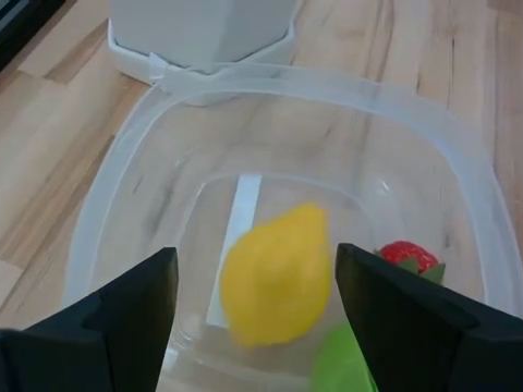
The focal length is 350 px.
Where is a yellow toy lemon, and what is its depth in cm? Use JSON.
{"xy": [274, 271], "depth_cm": 12.7}
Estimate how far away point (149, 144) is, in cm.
17.6
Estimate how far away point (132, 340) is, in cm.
6.9
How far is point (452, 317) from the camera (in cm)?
6.1
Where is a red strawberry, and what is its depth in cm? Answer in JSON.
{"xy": [412, 254], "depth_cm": 14.8}
